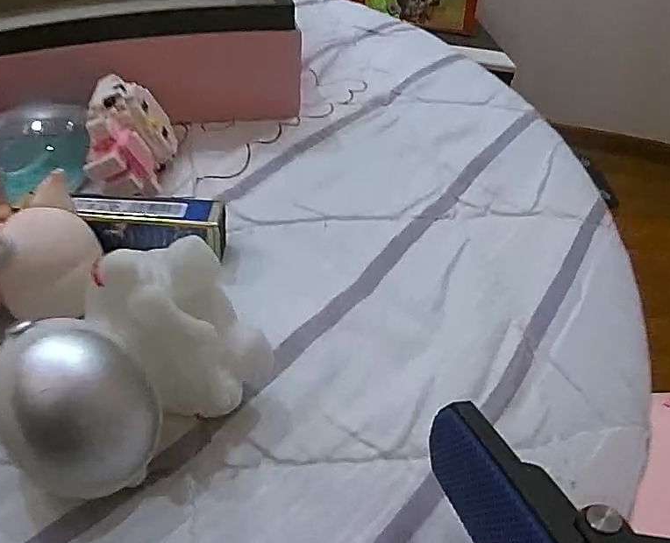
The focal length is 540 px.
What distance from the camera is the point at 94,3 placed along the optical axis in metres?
0.37

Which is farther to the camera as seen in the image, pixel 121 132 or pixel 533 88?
pixel 533 88

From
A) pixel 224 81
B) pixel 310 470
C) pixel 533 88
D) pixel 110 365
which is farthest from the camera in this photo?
pixel 533 88

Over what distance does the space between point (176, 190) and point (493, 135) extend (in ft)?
0.53

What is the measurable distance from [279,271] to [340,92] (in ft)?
0.46

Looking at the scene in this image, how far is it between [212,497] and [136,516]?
20mm

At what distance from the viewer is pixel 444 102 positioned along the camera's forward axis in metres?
0.29

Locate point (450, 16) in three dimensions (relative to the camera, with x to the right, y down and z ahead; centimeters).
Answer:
(31.0, -60.6, 120.1)

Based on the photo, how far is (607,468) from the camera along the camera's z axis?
0.468 feet

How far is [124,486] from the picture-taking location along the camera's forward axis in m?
0.12

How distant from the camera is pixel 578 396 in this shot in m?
0.16

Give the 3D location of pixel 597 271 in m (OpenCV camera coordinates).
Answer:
(0.110, 0.001, 0.206)

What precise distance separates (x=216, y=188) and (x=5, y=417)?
0.442ft

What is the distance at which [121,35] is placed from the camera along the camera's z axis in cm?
21.3

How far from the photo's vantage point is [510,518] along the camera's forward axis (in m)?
0.08

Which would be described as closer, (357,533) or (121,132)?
(357,533)

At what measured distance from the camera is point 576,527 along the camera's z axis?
7.4 centimetres

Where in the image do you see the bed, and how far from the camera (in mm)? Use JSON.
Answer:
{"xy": [388, 285], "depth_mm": 185}
